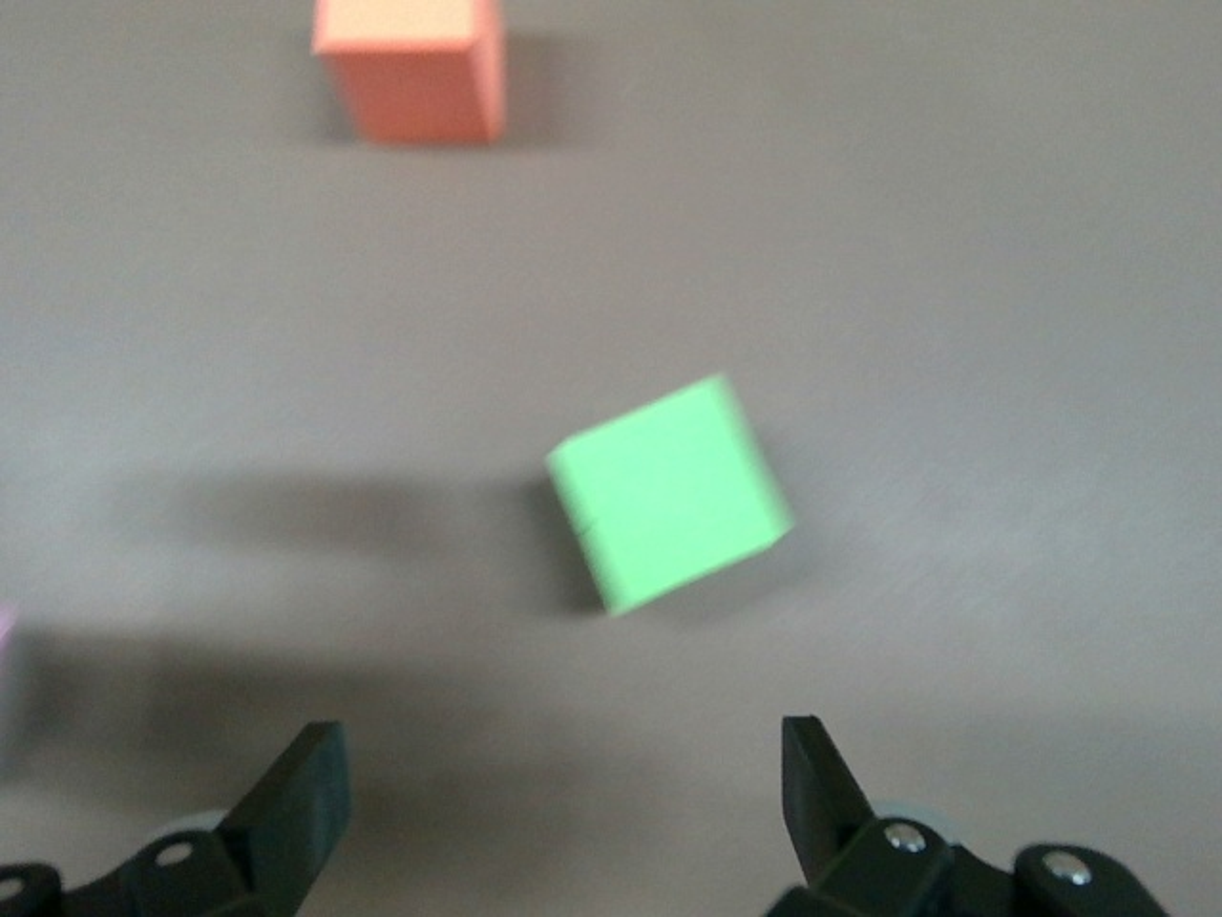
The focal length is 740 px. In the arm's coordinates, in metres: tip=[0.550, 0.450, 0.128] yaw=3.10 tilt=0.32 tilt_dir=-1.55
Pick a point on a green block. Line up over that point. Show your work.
Green block: pixel (669, 491)
Spot straight below the gripper: (592, 679)
Gap right in the picture ≈ 0.028 m
Gap up in the picture ≈ 0.065 m
Picture right, in the arm's axes = (cos(yaw), sin(yaw)) = (cos(3.10), sin(3.10)) = (-0.999, 0.042)
Picture up, in the arm's axes = (-sin(yaw), cos(yaw)) = (-0.042, -0.999)
Move = gap right * picture right + gap up * picture up = 0.028 * (-0.999, 0.042) + 0.065 * (-0.042, -0.999) = (-0.031, -0.064) m
Goal = tip + move = (0.550, 0.450) + (-0.031, -0.064) = (0.519, 0.386) m
Length of the move = sqrt((-0.031)^2 + (-0.064)^2) = 0.071 m
Already lined up (within 0.02 m)? 0.071 >= 0.02, so no
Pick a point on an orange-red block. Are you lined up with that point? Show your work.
Orange-red block: pixel (417, 65)
Spot straight below the gripper: (592, 679)
Gap right in the picture ≈ -0.065 m
Gap up in the picture ≈ 0.236 m
Picture right, in the arm's axes = (cos(yaw), sin(yaw)) = (cos(3.10), sin(3.10)) = (-0.999, 0.042)
Picture up, in the arm's axes = (-sin(yaw), cos(yaw)) = (-0.042, -0.999)
Move = gap right * picture right + gap up * picture up = -0.065 * (-0.999, 0.042) + 0.236 * (-0.042, -0.999) = (0.055, -0.238) m
Goal = tip + move = (0.550, 0.450) + (0.055, -0.238) = (0.605, 0.212) m
Length of the move = sqrt(0.055^2 + (-0.238)^2) = 0.244 m
Lined up (within 0.02 m)? 0.244 >= 0.02, so no
